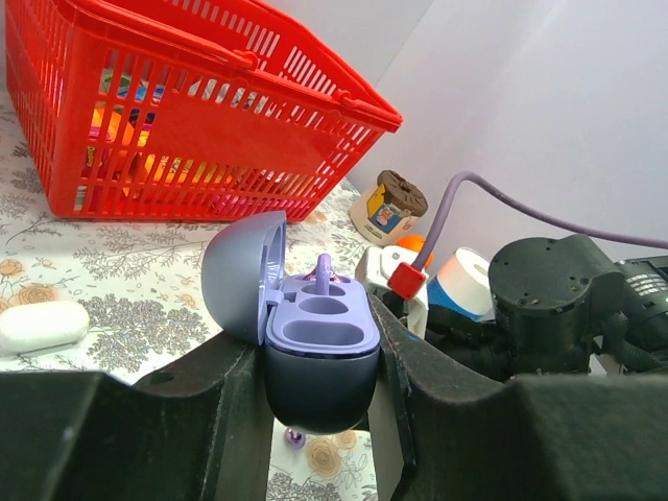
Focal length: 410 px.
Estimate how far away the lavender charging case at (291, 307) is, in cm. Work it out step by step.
Real size ~ 5.5 cm
Endpoints: (237, 222), (361, 418)
Size in pixels = sqrt((361 - 237)**2 + (418 - 222)**2) = 232 px
Depth = focal length * real size / size in pixels = 410 * 5.5 / 232 = 9.7 cm
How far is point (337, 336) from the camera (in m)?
0.100
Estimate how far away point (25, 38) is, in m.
0.422
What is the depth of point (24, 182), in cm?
45.1
